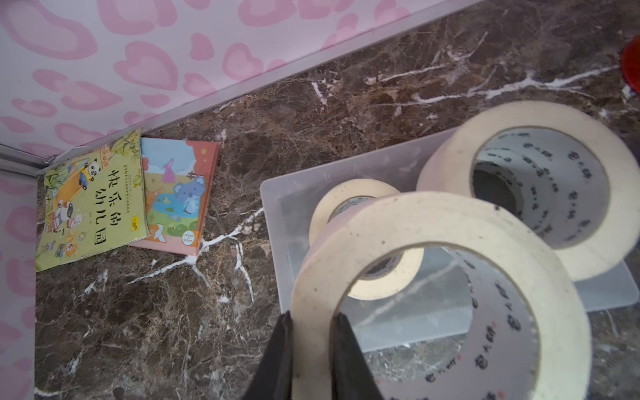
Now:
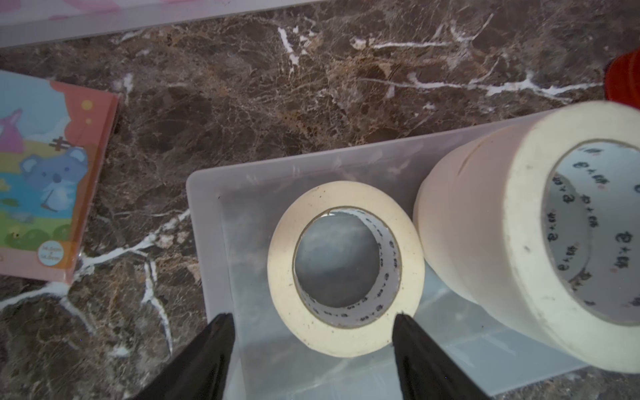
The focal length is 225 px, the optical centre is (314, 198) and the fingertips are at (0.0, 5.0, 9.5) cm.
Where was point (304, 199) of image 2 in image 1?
[331, 193]
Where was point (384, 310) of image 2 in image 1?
[393, 268]
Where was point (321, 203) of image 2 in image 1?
[342, 195]
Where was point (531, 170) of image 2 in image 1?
[461, 153]
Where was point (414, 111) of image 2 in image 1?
[419, 122]
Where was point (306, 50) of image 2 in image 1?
[332, 93]
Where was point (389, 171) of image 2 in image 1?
[400, 170]
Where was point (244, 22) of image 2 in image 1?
[289, 84]
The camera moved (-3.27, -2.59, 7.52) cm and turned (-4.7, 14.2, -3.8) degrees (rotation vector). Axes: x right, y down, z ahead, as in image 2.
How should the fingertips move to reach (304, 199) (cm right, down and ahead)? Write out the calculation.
Same point in image 1: (331, 193)
Lens distortion: small
With the camera's turn undone = (331, 193) rotated by (4.7, -14.2, 3.8) degrees = (276, 173)
Parallax in x = 276 - 304 = -28 px
Pixels from centre = 276 - 314 = -38 px
Depth = (focal length * move right - pixels from centre * move ahead) / parallax = (225 * (-3.27) - (-38) * 7.52) / (-28) = (-735.75 - (-285.76)) / (-28) = -449.99 / (-28) = 16.1 cm
Right of the camera = (x - centre x) * depth / focal length = (304 - 314) * 16.1 / 225 = -0.7 cm
Down from the camera = (y - centre y) * depth / focal length = (199 - 198) * 16.1 / 225 = 0.1 cm
From the fingertips = (right, down, depth) - fingertips = (-0.7, 0.1, 16.1) - (0.0, 5.0, 9.5) = (-0.7, -4.9, 6.6) cm
Would the fingertips close on that exact spot? no
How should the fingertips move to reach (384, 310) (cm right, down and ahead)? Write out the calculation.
Same point in image 1: (393, 268)
Lens distortion: small
With the camera's turn undone = (393, 268) rotated by (4.7, -14.2, 3.8) degrees = (329, 248)
Parallax in y = 248 - 310 = -62 px
Pixels from centre = 248 - 198 = 50 px
Depth = (focal length * move down - pixels from centre * move ahead) / parallax = (225 * (-2.59) - 50 * 7.52) / (-62) = (-582.75 - 376) / (-62) = -958.75 / (-62) = 15.5 cm
Right of the camera: about 4.9 cm
Down from the camera: about 7.2 cm
From the fingertips = (right, down, depth) - fingertips = (4.9, 7.2, 15.5) - (0.0, 5.0, 9.5) = (4.9, 2.2, 6.0) cm
Would the fingertips close on that exact spot? no
